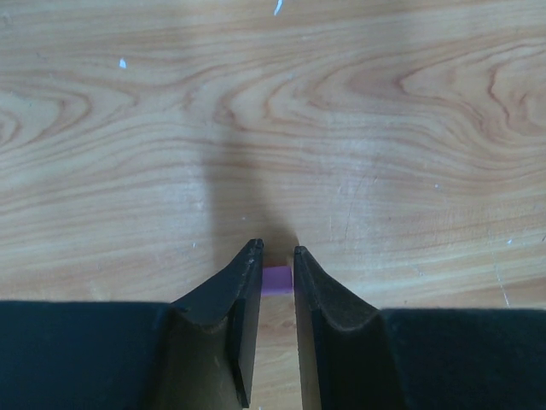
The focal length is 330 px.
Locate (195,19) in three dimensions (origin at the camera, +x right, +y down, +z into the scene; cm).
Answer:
(-3.2, -7.2, 12.6)

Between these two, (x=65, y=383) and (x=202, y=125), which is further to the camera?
(x=202, y=125)

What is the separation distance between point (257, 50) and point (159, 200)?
2.89 inches

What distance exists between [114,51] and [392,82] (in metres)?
0.111

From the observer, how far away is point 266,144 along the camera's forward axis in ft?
0.461

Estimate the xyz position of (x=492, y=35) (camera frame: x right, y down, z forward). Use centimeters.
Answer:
(8.8, -7.1, 13.5)

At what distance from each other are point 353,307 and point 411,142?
93mm

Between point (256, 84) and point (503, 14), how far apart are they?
0.342 feet

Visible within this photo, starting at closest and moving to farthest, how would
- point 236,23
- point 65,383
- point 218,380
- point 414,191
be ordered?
point 65,383 < point 218,380 < point 236,23 < point 414,191

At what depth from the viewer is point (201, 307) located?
0.075 m

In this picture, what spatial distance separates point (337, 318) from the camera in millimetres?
70

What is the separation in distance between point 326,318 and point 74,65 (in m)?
0.132

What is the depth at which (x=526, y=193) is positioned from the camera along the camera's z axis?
0.507 ft

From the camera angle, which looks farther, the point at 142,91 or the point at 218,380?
the point at 142,91

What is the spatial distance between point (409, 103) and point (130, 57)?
0.114 metres

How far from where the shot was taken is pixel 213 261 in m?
0.152

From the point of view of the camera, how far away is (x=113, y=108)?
0.132m

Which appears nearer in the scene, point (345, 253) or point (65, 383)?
point (65, 383)

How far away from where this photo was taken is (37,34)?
0.124 metres

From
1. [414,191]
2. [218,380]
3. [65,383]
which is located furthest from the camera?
[414,191]

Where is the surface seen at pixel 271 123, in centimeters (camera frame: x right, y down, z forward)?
(-0.3, -3.5, 13.8)

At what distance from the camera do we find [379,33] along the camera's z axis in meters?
0.132

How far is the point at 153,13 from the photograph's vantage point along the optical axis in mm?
125
